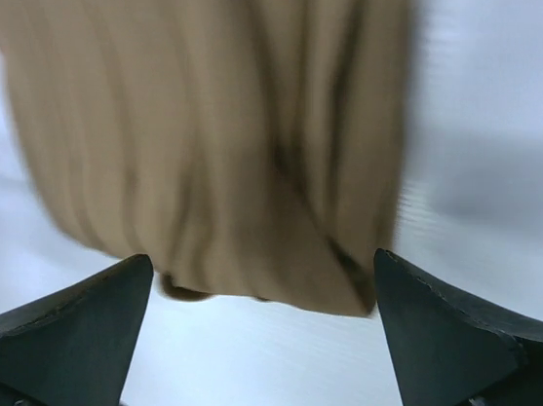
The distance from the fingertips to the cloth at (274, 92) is 8.8 centimeters.
